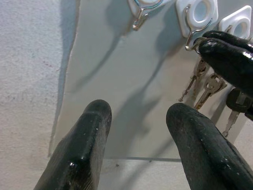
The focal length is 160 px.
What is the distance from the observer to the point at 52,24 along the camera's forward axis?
0.144 m

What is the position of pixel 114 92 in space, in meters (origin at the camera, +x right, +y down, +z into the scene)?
(-0.015, -0.003, 0.182)

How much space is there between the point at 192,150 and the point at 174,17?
0.144 meters

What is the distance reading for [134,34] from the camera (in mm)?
163

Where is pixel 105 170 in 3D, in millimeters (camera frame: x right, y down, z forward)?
(-32, 108, 230)

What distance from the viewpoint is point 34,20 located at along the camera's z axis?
0.140 m

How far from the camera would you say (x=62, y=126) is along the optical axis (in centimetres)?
18.5

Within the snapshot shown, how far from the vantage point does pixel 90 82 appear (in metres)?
0.171

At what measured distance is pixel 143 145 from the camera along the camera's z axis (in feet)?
0.756

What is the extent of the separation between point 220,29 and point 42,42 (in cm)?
19.2

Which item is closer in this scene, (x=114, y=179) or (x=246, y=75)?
(x=246, y=75)

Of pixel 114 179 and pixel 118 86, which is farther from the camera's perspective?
pixel 114 179

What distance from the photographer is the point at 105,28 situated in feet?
0.505

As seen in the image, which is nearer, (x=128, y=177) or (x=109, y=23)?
(x=109, y=23)

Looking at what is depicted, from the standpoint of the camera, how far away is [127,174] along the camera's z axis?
247 mm

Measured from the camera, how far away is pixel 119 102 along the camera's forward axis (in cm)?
18.9

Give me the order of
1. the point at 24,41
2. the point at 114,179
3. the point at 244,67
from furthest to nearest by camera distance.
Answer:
1. the point at 114,179
2. the point at 24,41
3. the point at 244,67

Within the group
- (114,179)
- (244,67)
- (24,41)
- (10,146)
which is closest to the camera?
(244,67)

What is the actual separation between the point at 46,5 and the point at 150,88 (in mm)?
131

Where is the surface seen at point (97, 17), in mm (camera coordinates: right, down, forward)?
(-28, -73, 149)

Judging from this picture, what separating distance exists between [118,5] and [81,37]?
1.80 inches

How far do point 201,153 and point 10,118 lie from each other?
0.183 m

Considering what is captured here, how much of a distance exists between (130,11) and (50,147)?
17.6 cm
